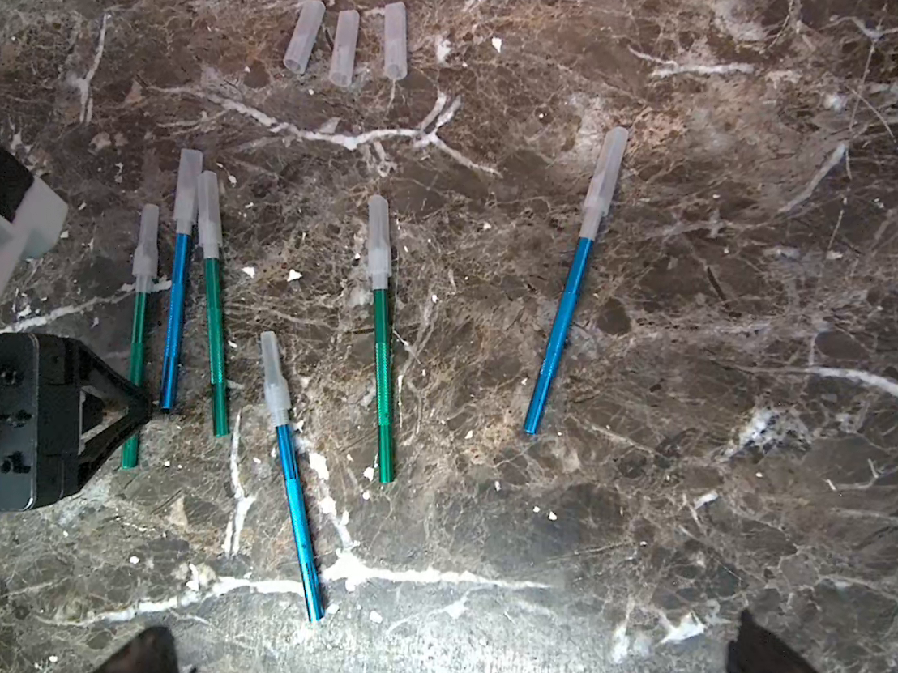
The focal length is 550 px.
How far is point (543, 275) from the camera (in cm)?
28.0
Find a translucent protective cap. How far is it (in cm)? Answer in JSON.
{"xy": [280, 400], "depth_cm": 29.1}
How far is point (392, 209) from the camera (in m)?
0.302
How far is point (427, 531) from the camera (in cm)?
27.6
